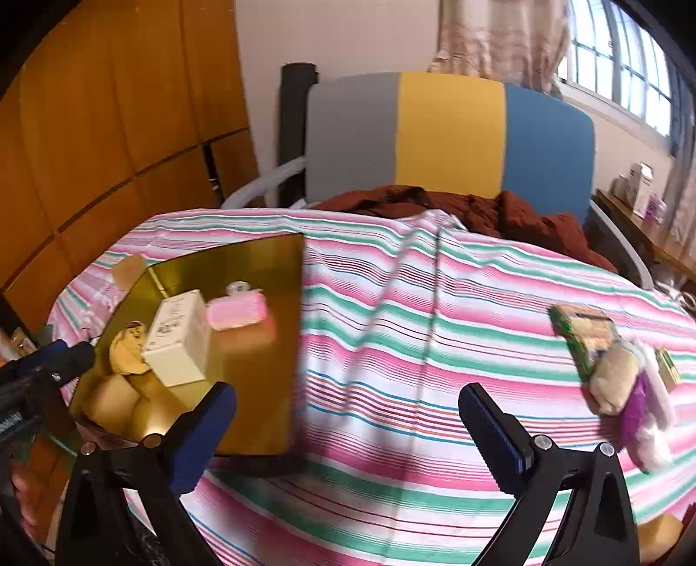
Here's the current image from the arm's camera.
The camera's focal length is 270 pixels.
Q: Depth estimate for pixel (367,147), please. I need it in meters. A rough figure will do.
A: 0.85m
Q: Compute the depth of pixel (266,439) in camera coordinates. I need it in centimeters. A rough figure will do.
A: 20cm
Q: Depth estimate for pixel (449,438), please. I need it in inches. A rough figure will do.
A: 7in
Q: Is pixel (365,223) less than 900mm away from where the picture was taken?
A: yes
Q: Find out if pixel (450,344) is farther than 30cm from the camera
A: no
